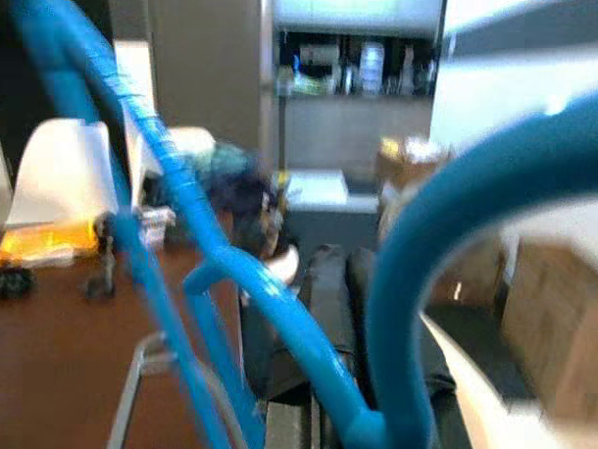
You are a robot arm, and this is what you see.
### farther from camera: the point at x=105, y=298 or the point at x=166, y=241?
[a] the point at x=166, y=241
[b] the point at x=105, y=298
a

### farther from camera: the point at x=512, y=203 or the point at x=11, y=296?
[a] the point at x=11, y=296
[b] the point at x=512, y=203
a

### Need depth of the point at x=442, y=372 from the camera.
[a] 4.3 centimeters
[b] 6.9 centimeters
b

### At what distance from the camera does the point at x=304, y=350 appear?
[a] 12.0 centimeters
[b] 6.2 centimeters
b

### What depth would a depth sensor at the camera report for the point at x=341, y=321?
[a] 3.7 centimeters
[b] 7.3 centimeters
b

### How far is the point at x=512, y=203 from the point at x=341, y=321?
[a] 3.6 centimeters
[b] 5.7 centimeters
a

### Distance of the point at x=166, y=241 relative to the point at x=11, y=296?
[a] 33.5 centimeters
[b] 19.2 centimeters
b

